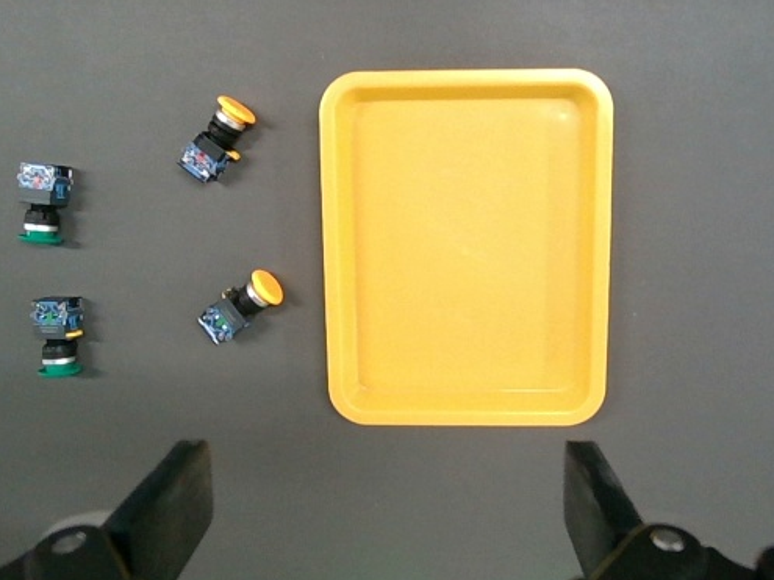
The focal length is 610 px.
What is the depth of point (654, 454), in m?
0.61
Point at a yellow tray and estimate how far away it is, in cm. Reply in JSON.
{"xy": [468, 185], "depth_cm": 58.0}
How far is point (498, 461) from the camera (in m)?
0.62
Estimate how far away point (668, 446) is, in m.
0.61
